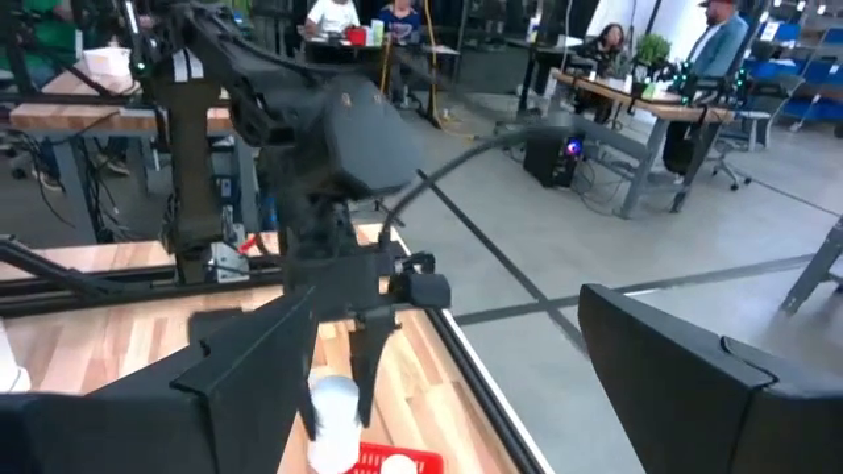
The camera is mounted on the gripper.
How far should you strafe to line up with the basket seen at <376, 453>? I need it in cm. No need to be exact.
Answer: 6 left
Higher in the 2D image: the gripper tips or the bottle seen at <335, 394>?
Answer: the gripper tips
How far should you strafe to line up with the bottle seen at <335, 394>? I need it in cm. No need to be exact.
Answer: 7 left
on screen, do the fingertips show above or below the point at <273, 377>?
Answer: above
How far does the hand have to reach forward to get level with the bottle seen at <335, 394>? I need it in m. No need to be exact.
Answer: 0.15
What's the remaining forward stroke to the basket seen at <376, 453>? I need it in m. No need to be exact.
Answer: 0.25
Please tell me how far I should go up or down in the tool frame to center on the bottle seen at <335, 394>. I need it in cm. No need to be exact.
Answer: 16 down
